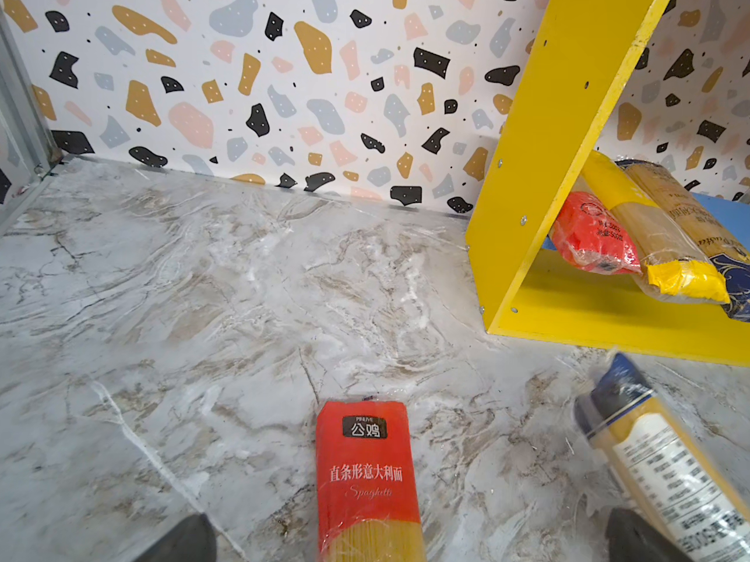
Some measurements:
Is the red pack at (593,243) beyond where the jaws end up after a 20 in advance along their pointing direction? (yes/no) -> no
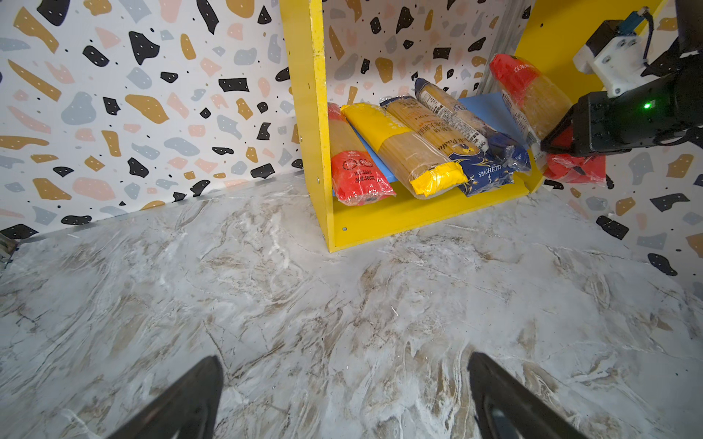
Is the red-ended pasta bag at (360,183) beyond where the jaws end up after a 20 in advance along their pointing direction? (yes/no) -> no
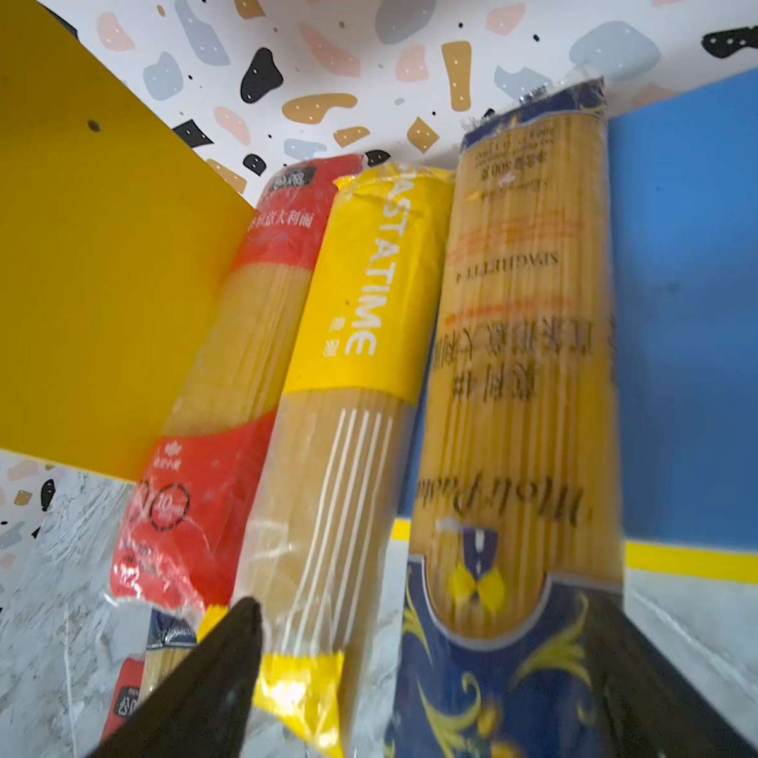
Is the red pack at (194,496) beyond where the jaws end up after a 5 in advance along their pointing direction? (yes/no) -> no
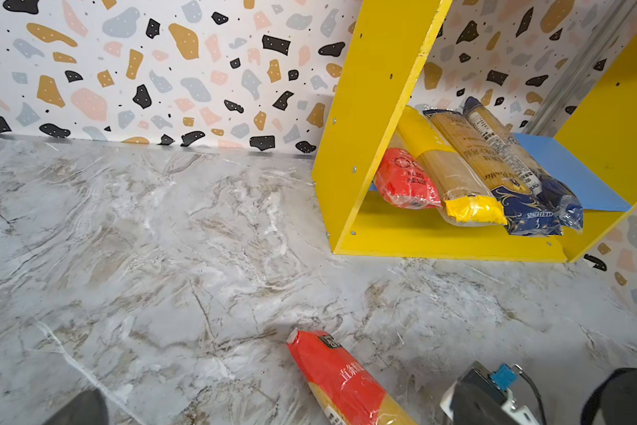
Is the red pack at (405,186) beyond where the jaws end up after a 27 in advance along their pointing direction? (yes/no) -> no
